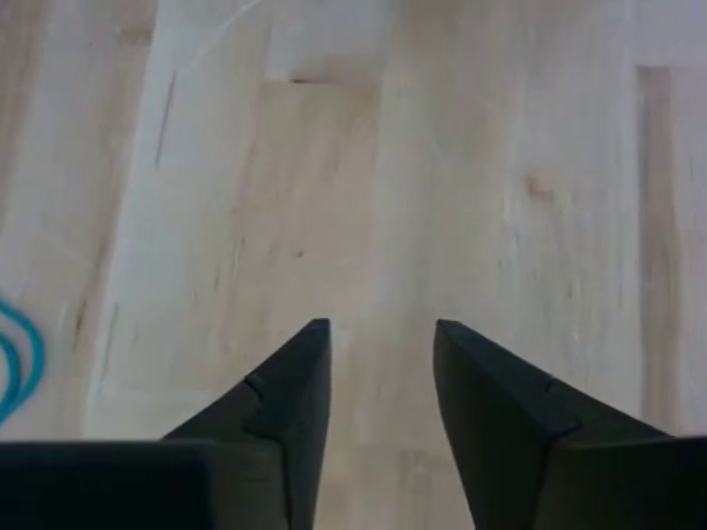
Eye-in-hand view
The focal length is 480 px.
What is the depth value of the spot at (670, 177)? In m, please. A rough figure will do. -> Somewhere near 0.16 m.
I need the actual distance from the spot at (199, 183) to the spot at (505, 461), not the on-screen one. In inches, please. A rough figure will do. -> About 5 in, straight-line.
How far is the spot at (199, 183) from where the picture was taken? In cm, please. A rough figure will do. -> It's 17 cm away.
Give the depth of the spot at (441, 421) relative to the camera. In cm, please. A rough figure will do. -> About 15 cm from the camera.
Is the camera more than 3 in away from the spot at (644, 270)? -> yes
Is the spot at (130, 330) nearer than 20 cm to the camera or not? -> yes
